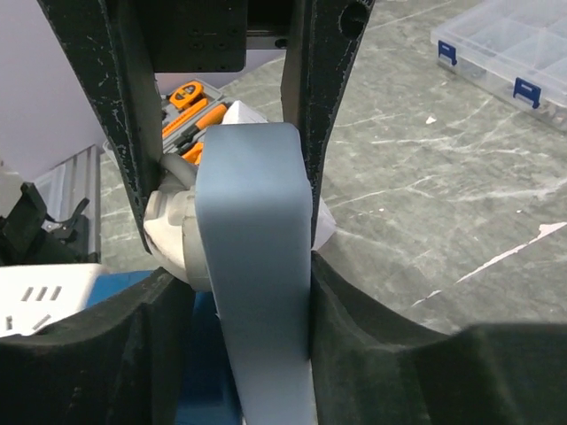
* **Distance (the spot at [280, 323], the plug at [173, 221]):** 4.3 centimetres
* **camera range to the cube at [257, 247]:** 9.4 centimetres
* **farther of the plug at [173, 221] and the spot at [520, 265]:** The spot at [520, 265]
